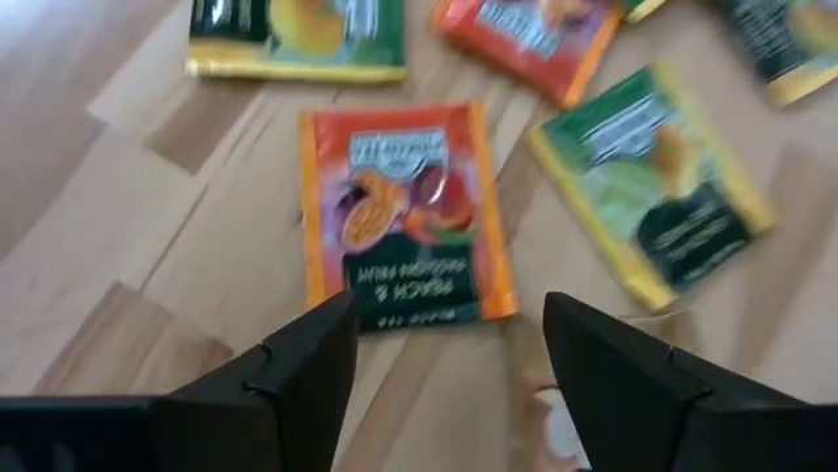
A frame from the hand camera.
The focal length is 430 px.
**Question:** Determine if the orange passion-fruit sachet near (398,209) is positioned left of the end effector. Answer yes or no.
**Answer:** yes

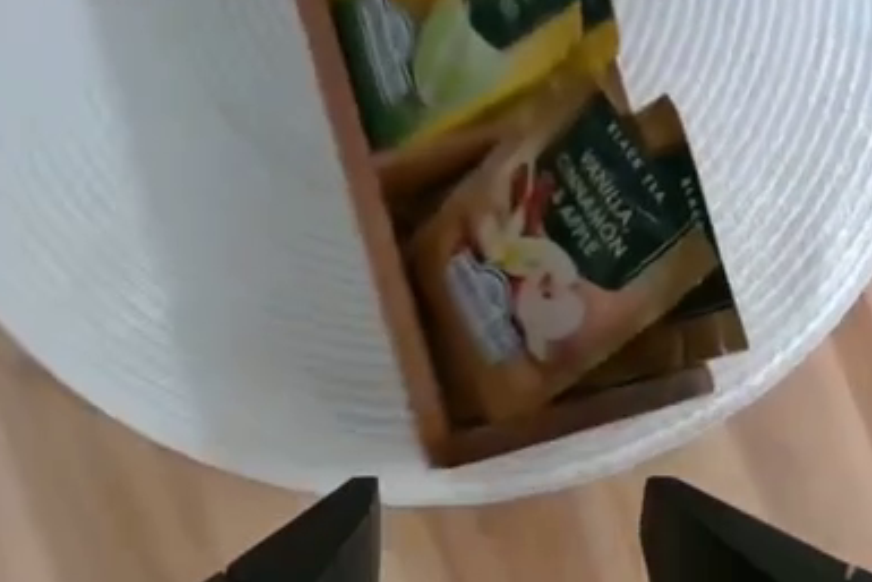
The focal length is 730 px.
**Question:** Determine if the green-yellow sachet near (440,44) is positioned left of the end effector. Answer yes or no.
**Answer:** yes

